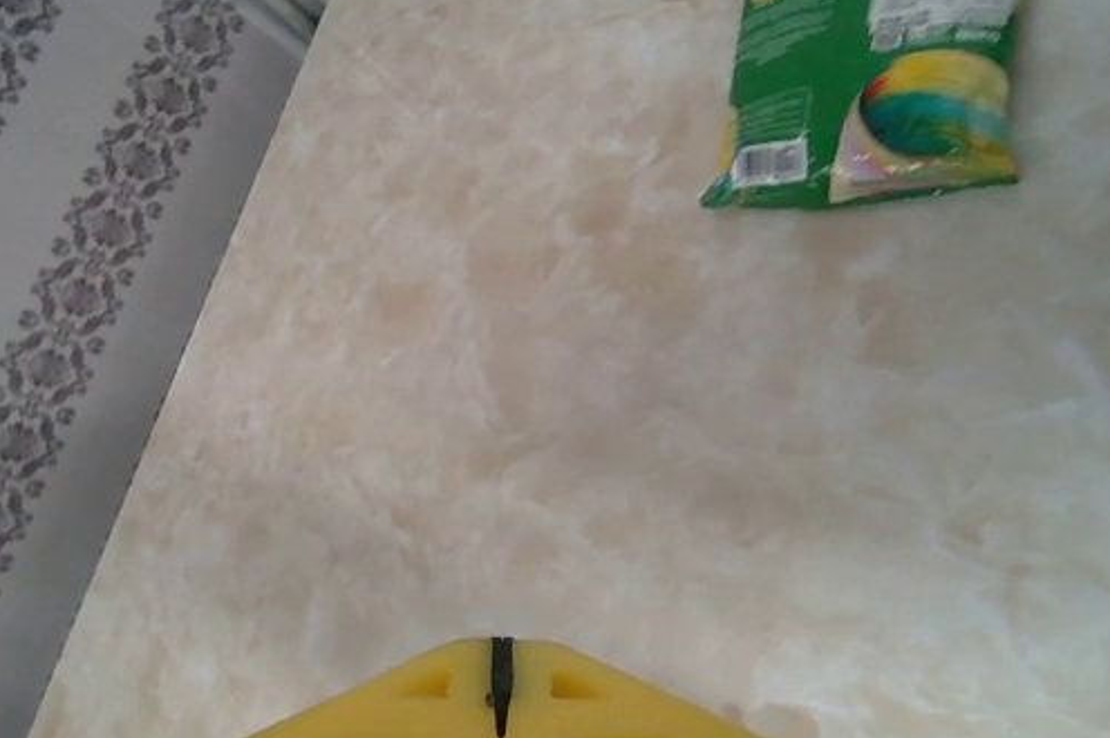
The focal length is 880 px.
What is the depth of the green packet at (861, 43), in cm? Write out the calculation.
True size ≈ 12.7 cm
Endpoints: (742, 32), (1009, 57)
Size in the image = sqrt((1009 - 742)^2 + (57 - 32)^2) = 268 px
Distance = focal length * true size / size in the image = 880 * 12.7 / 268 = 41.7 cm
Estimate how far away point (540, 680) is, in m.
0.080
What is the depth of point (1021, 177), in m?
0.362
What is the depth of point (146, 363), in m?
0.735
